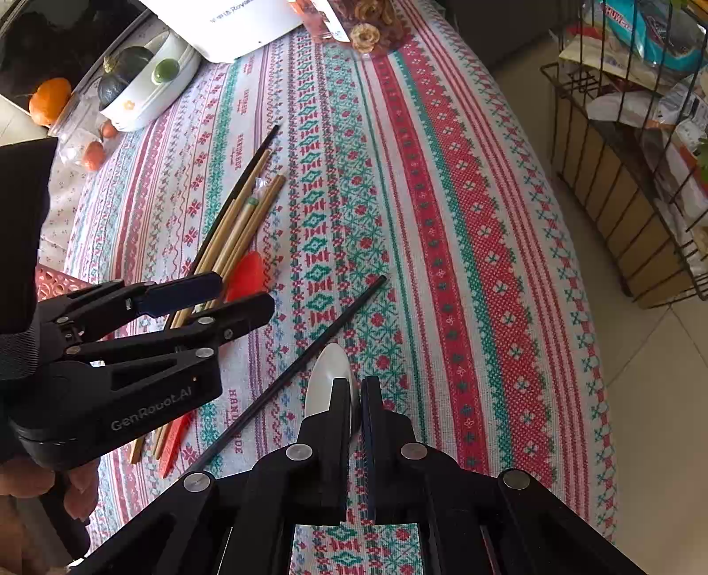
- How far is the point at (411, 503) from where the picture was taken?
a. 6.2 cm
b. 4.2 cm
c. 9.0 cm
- a.
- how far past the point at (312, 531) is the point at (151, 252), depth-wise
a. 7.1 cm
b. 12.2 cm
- b.
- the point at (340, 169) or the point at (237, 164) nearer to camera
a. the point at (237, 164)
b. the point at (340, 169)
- b.
